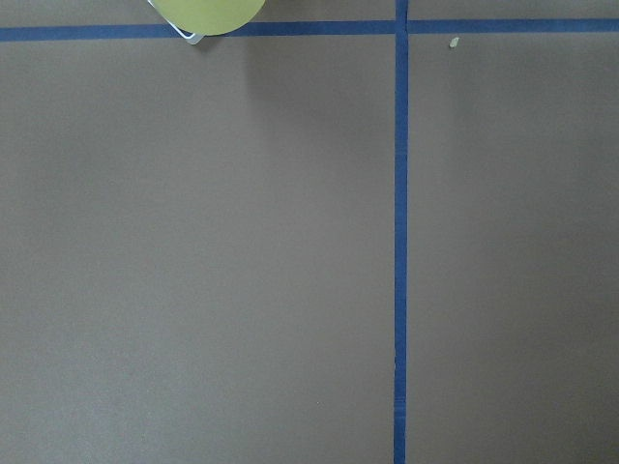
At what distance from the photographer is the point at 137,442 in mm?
375

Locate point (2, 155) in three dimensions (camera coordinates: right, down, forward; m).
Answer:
(-0.238, -0.062, 0.346)

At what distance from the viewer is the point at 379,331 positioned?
1.197 feet

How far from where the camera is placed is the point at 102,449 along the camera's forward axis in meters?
0.375

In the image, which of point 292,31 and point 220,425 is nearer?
point 292,31

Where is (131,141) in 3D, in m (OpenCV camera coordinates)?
(-0.138, -0.072, 0.346)

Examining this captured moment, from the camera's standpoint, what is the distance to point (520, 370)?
14.56 inches

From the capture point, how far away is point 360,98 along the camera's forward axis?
1.126 ft

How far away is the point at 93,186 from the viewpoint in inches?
13.77

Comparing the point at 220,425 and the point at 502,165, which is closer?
the point at 502,165

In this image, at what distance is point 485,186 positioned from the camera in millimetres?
352

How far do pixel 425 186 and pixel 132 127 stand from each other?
0.757 feet

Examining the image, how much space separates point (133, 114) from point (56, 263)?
133 mm

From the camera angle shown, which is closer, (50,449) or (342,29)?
(342,29)

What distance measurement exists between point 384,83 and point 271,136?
95 millimetres

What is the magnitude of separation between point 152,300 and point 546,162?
0.330 m

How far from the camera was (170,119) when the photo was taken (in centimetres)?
34.4

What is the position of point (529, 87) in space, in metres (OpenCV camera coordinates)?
(0.168, -0.113, 0.343)

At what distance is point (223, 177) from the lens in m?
0.350

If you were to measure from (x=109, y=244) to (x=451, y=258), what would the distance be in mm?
271

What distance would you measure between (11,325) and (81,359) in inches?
2.46
